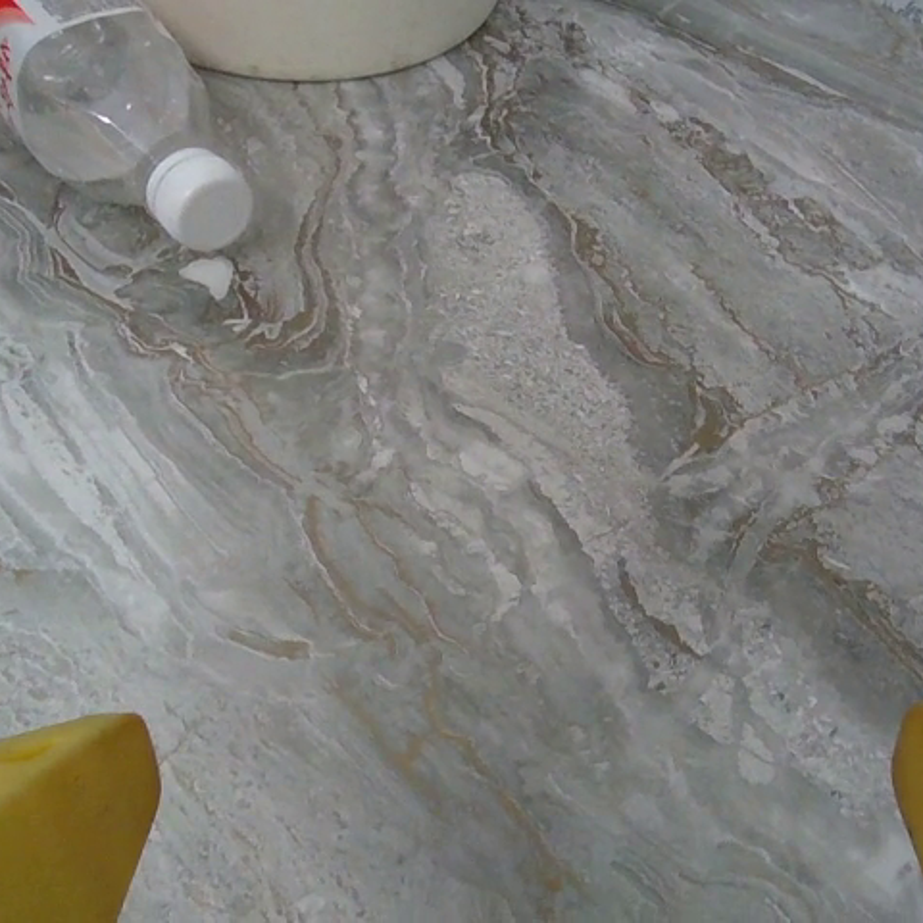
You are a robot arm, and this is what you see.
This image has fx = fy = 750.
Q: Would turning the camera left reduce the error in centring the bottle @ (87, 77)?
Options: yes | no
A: yes
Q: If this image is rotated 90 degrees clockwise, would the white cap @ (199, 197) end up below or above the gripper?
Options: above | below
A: above
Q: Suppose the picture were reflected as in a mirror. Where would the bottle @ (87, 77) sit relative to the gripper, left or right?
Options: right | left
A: right
